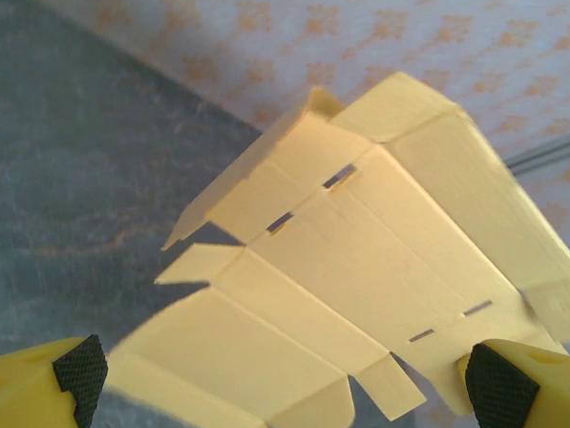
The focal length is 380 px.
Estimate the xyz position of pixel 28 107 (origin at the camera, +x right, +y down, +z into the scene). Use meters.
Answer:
(-0.280, -0.116, 0.404)

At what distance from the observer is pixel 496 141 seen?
0.773 m

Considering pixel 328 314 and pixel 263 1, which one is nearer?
pixel 328 314

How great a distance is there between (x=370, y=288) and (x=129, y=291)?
0.291m

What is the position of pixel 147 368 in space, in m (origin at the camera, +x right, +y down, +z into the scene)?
(-0.104, 0.117, 0.281)

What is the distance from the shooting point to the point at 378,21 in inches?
20.53

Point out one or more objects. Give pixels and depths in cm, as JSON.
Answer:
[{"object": "sheet", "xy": [363, 245], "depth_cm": 22.8}]

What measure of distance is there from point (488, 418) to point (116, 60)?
0.571 m

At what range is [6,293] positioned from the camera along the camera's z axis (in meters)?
0.335

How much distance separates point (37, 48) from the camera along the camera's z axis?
435 millimetres

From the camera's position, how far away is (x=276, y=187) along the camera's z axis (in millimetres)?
199

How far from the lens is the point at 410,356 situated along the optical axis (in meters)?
0.286

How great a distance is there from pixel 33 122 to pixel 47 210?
0.331 ft

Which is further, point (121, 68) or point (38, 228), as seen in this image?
point (121, 68)

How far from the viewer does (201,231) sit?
522 millimetres

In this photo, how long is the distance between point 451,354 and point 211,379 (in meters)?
0.186

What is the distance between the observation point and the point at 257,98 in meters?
0.641

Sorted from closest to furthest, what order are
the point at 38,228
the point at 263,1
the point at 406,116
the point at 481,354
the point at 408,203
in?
the point at 481,354 < the point at 406,116 < the point at 408,203 < the point at 38,228 < the point at 263,1
